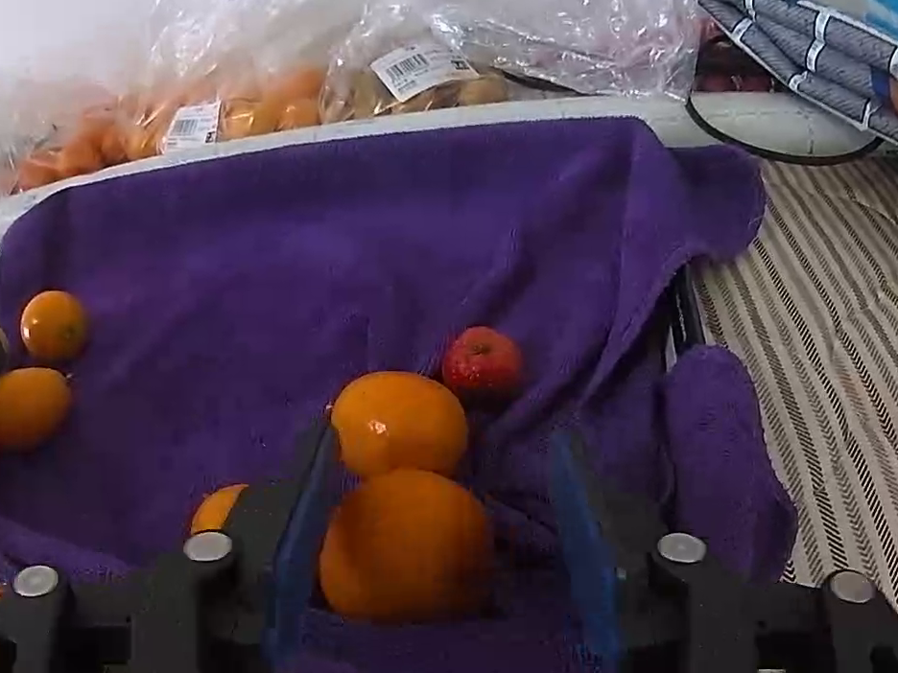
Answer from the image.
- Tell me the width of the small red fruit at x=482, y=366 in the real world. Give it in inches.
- It's about 0.9 inches across.
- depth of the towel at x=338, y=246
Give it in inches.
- Depth: 9.8 inches.
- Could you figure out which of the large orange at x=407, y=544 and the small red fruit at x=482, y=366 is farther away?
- The small red fruit is the more distant one.
